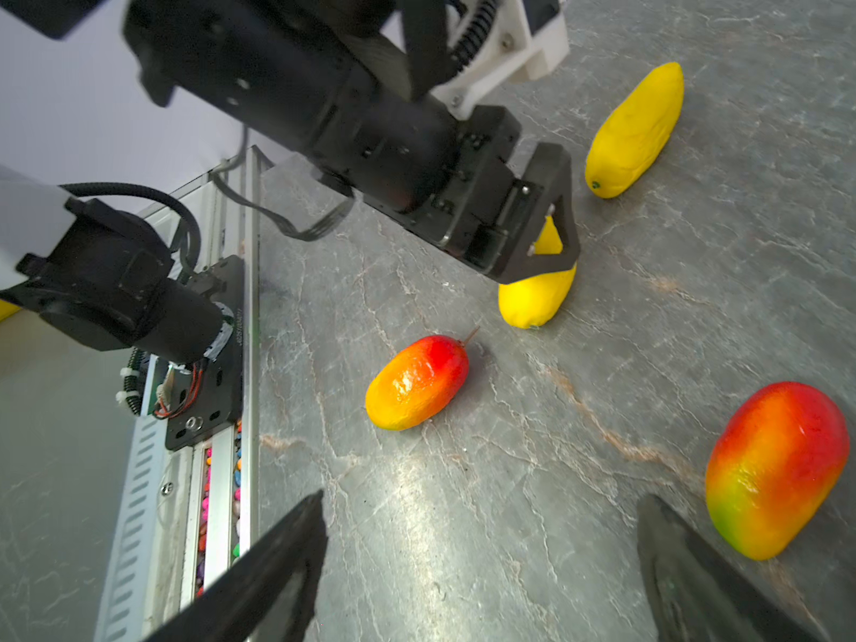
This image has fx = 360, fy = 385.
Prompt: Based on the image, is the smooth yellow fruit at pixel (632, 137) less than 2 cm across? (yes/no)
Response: no

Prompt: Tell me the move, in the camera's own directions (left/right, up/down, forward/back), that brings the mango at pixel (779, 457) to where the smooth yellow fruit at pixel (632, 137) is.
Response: 1.6 cm to the left; 18.8 cm up; 11.8 cm forward

